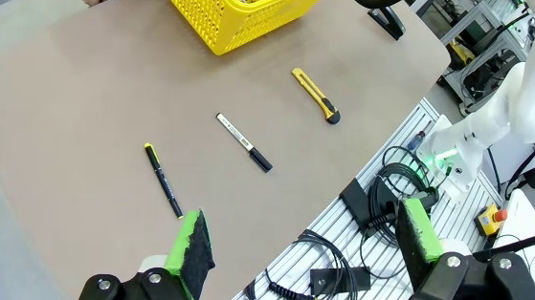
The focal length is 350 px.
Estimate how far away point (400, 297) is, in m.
0.737
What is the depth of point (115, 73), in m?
0.580
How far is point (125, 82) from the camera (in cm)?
58.0
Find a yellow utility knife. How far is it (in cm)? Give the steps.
Position in the image: (331, 114)
Opposite edges: (297, 68), (337, 122)
Apparent size = √((337 - 297)² + (122 - 68)²) = 67 px
Physical size ≈ 14.5 cm
Depth = focal length · physical size / apparent size = 350 · 14.5 / 67 = 75.7 cm
